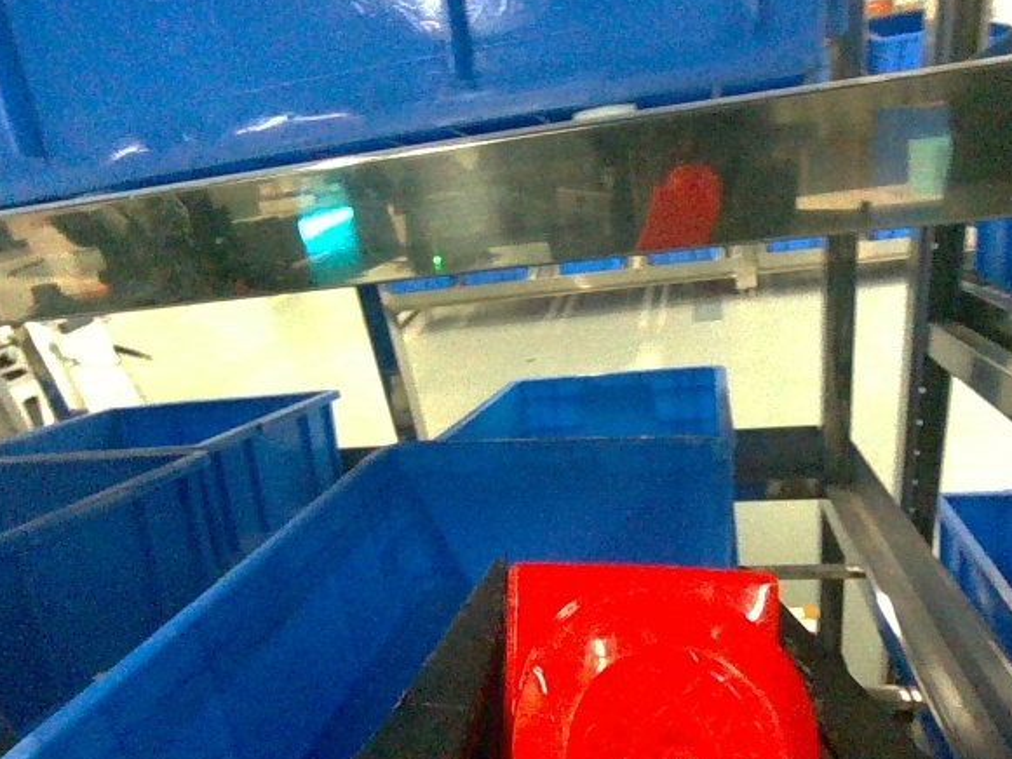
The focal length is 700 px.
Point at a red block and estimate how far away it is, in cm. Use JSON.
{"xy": [657, 704], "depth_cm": 6.6}
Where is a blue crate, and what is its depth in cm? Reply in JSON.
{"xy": [223, 723], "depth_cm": 43.6}
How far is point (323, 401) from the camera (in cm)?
113.4
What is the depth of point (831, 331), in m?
0.920
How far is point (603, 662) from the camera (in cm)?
6.9
